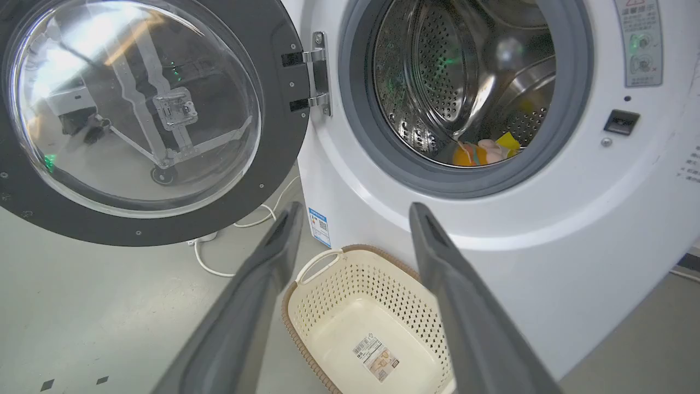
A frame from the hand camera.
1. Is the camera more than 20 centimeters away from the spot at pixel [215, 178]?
Yes.
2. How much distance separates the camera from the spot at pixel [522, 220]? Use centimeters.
35.6
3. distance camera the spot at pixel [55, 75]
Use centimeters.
26.5
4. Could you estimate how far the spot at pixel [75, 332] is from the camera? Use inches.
24.0
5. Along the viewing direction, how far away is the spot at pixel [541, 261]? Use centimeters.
34.6
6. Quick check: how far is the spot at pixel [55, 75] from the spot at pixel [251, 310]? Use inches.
15.0
